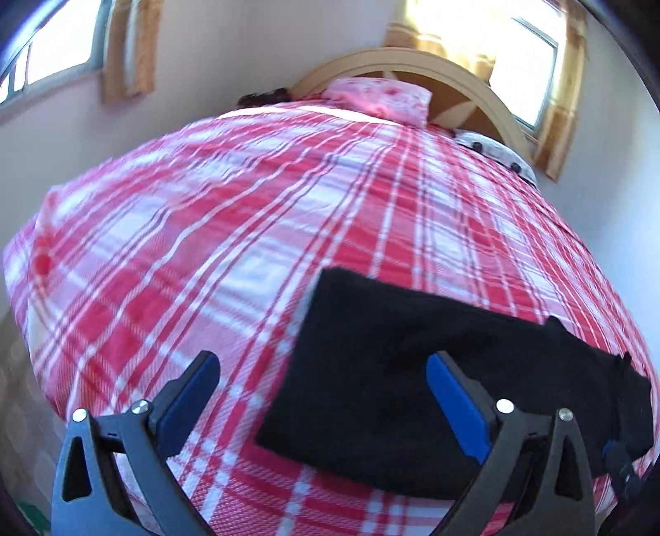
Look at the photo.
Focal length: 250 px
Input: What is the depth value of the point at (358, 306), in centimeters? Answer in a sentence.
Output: The camera sees the point at (358, 306) at a depth of 15.1 centimeters.
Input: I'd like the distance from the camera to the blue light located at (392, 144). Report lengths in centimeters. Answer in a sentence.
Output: This photo doesn't show any blue light.
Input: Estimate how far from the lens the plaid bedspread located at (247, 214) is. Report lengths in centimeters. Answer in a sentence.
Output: The depth of the plaid bedspread located at (247, 214) is 23.8 centimeters.
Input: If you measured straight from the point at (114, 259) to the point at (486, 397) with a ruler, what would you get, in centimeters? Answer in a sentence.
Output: Between the point at (114, 259) and the point at (486, 397), the distance is 27.3 centimeters.
